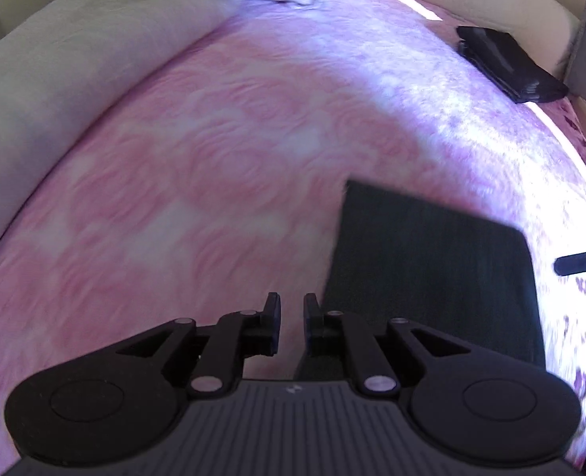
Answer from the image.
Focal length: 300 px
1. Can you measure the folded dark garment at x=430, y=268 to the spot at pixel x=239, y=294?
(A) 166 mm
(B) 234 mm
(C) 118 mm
A
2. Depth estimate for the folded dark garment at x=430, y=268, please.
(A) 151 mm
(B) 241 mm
B
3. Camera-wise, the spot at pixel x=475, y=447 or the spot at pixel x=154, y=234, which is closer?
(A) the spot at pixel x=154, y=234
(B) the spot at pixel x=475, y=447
B
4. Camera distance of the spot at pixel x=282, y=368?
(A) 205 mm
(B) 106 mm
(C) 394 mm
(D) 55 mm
A
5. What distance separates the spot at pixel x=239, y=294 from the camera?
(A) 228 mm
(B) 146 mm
A
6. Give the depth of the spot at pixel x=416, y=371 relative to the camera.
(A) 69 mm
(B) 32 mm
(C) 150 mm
A
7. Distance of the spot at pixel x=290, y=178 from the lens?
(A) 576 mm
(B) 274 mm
B
